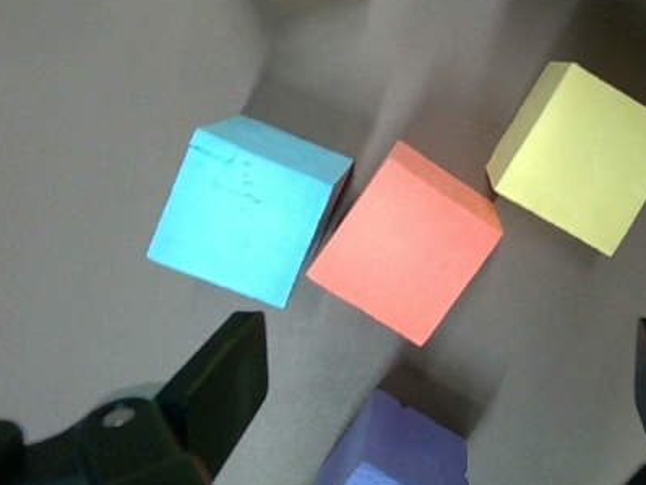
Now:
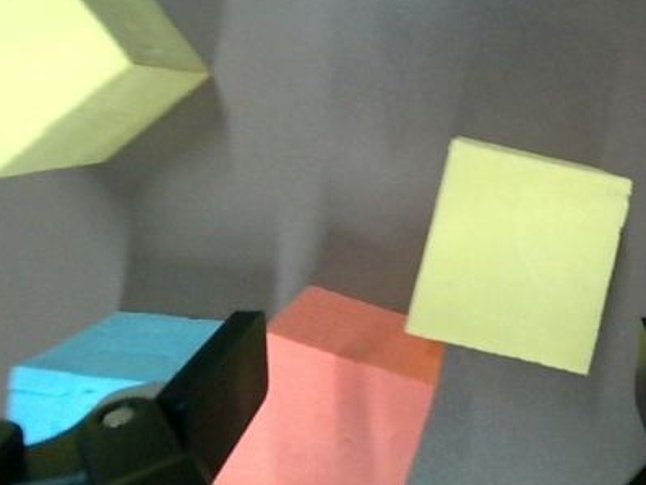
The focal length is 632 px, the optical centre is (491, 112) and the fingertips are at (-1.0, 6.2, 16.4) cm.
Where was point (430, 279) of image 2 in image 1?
[525, 156]
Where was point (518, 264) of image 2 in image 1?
[589, 164]
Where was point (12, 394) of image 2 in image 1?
[192, 149]
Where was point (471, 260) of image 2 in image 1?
[557, 151]
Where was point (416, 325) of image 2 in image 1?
[503, 186]
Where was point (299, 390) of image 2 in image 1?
[403, 207]
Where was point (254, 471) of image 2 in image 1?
[353, 255]
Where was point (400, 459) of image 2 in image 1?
[461, 278]
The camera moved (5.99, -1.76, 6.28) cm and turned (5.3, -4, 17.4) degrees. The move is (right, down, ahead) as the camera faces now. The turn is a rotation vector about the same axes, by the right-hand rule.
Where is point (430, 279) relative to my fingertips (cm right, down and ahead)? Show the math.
Same point in image 1: (525, 156)
Lens distortion: small
Without the rotation = (525, 156) rotated by (-5.3, 4, -17.4) degrees = (590, 196)
Disparity in x = 590 − 430 = 160 px
Pixels from centre = 590 − 491 = 99 px
Depth = (focal length × move right − pixels from centre × move ahead) ÷ disparity = (632 × 5.99 − 99 × 6.28) ÷ 160 = (3785.68 − 621.72) ÷ 160 = 3163.96 ÷ 160 = 19.8 cm
Right of the camera = (x − centre x) × depth ÷ focal length = (430 − 491) × 19.8 ÷ 632 = -1.9 cm
Down from the camera = (y − centre y) × depth ÷ focal length = (279 − 112) × 19.8 ÷ 632 = 5.2 cm
From the fingertips = (right, down, depth) − fingertips = (-1.9, 5.2, 19.8) − (-1.0, 6.2, 16.4) = (-0.9, -1.0, 3.4) cm
Between the fingers? no
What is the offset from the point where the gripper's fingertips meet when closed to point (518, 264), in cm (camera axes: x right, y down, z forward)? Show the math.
Same point in image 1: (589, 164)
Lens distortion: small
Without the rotation = (589, 164) rotated by (-5.3, 4, -17.4) degrees = (656, 184)
Disparity in x = 656 − 518 = 138 px
Pixels from centre = 656 − 491 = 165 px
Depth = (focal length × move right − pixels from centre × move ahead) ÷ disparity = (632 × 5.99 − 165 × 6.28) ÷ 138 = (3785.68 − 1036.2) ÷ 138 = 2749.48 ÷ 138 = 19.9 cm
Right of the camera = (x − centre x) × depth ÷ focal length = (518 − 491) × 19.9 ÷ 632 = 0.9 cm
Down from the camera = (y − centre y) × depth ÷ focal length = (264 − 112) × 19.9 ÷ 632 = 4.8 cm
From the fingertips = (right, down, depth) − fingertips = (0.9, 4.8, 19.9) − (-1.0, 6.2, 16.4) = (1.9, -1.4, 3.5) cm
Between the fingers? no
